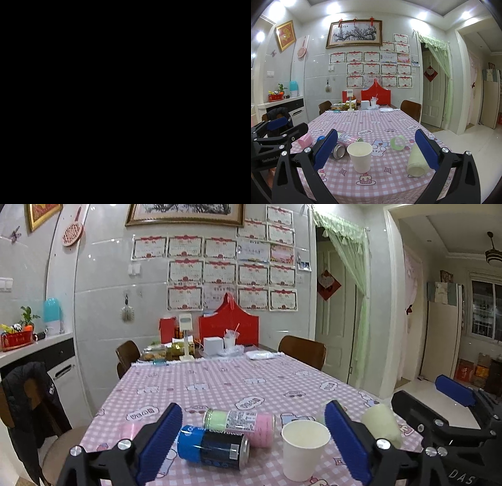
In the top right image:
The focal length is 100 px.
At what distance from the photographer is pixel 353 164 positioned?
0.795 ft

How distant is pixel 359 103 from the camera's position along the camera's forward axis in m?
1.370

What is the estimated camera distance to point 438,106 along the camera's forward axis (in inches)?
79.74

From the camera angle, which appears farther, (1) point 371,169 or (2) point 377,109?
(2) point 377,109

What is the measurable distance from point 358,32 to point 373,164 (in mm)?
1779

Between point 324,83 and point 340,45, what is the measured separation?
0.692 m

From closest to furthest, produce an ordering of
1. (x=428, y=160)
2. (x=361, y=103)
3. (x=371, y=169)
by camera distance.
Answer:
(x=428, y=160) → (x=371, y=169) → (x=361, y=103)

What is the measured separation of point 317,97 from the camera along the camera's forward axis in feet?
4.709

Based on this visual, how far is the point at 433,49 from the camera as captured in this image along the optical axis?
148.2 centimetres

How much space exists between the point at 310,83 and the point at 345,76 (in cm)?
64.9

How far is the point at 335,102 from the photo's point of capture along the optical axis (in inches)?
58.43

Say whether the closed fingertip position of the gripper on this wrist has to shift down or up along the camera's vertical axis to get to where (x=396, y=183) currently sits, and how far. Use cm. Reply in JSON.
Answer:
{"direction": "down", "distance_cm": 19.0}

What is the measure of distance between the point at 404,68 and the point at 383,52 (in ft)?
1.457

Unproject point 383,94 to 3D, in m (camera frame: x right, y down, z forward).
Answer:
(0.101, -0.108, 1.335)

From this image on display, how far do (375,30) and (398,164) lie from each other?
1805 millimetres

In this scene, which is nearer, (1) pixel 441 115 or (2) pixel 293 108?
(2) pixel 293 108

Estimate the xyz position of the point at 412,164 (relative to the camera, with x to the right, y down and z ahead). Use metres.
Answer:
(0.099, 0.167, 0.208)

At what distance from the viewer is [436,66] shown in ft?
6.321

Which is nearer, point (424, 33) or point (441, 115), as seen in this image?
point (424, 33)

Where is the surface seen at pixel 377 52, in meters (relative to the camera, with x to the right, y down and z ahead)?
(0.027, -0.816, 1.432)

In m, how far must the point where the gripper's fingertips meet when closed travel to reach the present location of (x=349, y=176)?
0.223

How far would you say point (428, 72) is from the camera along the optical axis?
2.158 meters

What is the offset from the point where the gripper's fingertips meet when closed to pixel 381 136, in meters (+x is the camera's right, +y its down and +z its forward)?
(0.031, 0.142, 0.365)

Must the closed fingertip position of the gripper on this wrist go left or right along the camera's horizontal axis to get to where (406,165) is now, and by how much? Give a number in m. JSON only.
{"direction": "right", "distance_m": 0.102}

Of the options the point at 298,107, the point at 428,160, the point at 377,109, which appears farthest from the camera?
the point at 298,107

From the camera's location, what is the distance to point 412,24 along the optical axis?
4.562 feet

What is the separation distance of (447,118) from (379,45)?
6.922 feet
